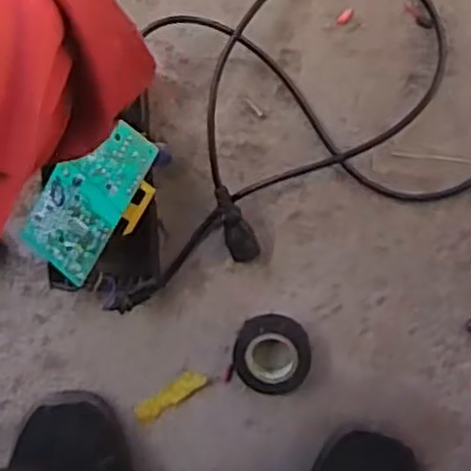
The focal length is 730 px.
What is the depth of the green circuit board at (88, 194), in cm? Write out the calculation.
Endpoints: (134, 128), (45, 262)
Physical size ≈ 11.9 cm
Apparent size = sqrt((134 - 45)^2 + (262 - 128)^2) = 161 px
Depth = focal length * physical size / apparent size = 730 * 11.9 / 161 = 54.0 cm
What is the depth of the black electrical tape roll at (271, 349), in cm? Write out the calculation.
Endpoints: (271, 313), (271, 395)
Physical size ≈ 6.6 cm
Apparent size = 395 - 313 = 82 px
Depth = focal length * physical size / apparent size = 730 * 6.6 / 82 = 58.8 cm
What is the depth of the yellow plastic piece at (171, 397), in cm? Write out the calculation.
Endpoints: (136, 420), (203, 374)
Physical size ≈ 6.7 cm
Apparent size = sqrt((203 - 136)^2 + (420 - 374)^2) = 81 px
Depth = focal length * physical size / apparent size = 730 * 6.7 / 81 = 60.4 cm
